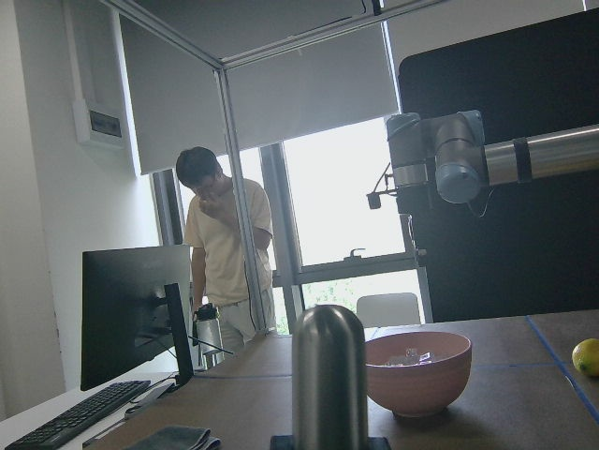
- Please compare point x=581, y=387 and point x=506, y=362 and say which is nearer to the camera.
= point x=581, y=387
- Please give distance of point x=3, y=280 from point x=581, y=387. Report lengths in centimetres. Just the number.
= 259.5
- the depth at point x=387, y=83, in centimetres? Just the number.
= 253.0
